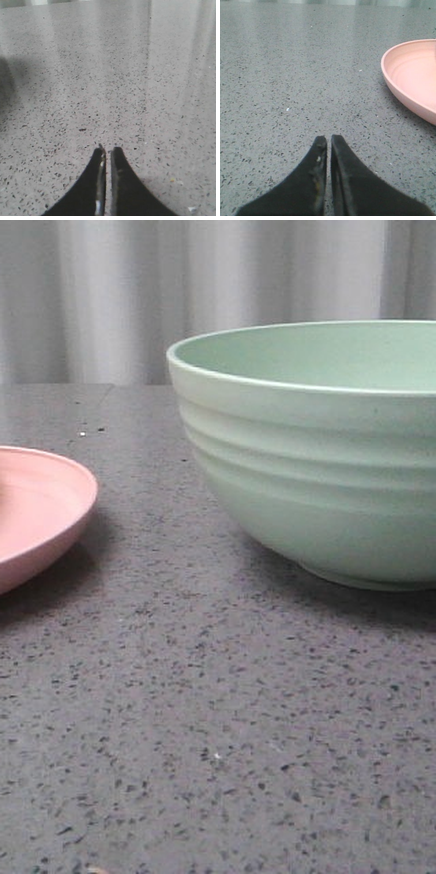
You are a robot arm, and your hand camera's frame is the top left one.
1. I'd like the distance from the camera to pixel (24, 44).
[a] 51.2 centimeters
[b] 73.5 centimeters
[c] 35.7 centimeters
[c]
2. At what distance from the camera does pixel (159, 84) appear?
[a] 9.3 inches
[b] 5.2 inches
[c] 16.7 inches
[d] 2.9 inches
[a]
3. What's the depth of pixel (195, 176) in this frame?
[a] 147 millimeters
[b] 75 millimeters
[a]
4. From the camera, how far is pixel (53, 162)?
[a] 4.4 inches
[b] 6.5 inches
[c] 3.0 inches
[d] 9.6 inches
[b]
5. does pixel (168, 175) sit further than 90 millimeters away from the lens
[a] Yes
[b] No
[a]
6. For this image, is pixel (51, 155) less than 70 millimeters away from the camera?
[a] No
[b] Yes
[a]
